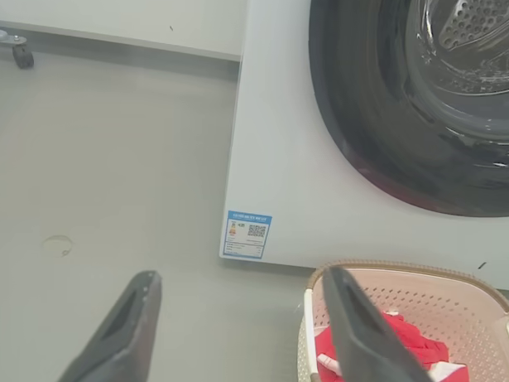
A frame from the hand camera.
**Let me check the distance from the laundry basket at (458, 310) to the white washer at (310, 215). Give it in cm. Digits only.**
26.9

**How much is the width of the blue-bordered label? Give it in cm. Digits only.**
6.7

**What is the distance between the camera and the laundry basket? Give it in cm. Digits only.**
61.7

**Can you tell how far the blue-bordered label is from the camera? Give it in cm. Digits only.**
64.2

